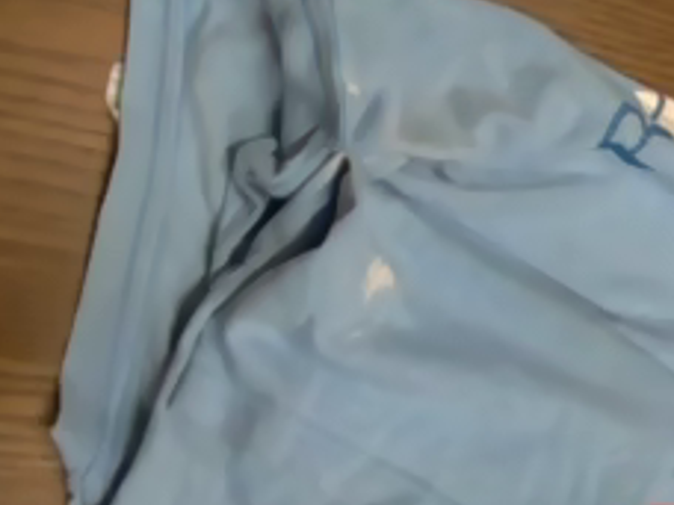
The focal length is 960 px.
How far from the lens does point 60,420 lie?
1.115ft

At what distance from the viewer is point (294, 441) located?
360mm

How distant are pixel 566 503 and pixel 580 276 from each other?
96 millimetres

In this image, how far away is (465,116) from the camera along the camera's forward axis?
1.217ft

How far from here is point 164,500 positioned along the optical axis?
1.137 ft

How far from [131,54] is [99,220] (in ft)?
0.191

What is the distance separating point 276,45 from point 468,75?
0.243ft

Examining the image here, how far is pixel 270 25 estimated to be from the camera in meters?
0.351

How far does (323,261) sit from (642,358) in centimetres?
15.4

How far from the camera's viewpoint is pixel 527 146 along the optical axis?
0.380 metres

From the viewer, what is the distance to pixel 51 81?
1.109 feet

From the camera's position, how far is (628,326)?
0.405m

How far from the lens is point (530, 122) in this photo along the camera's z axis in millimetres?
379

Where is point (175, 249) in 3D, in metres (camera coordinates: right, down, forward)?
(-0.057, -0.001, 0.350)

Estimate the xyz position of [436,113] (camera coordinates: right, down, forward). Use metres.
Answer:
(0.038, -0.052, 0.367)

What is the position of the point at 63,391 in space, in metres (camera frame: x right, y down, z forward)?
(-0.094, 0.049, 0.340)

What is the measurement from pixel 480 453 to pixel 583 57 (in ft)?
0.545
